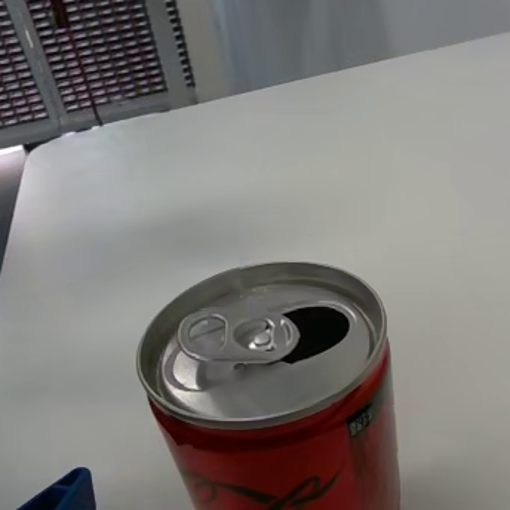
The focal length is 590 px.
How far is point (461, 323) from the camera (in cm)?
27.5
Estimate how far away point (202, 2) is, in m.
1.304
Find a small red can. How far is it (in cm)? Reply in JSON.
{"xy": [291, 488], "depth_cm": 11.1}
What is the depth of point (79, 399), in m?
0.269
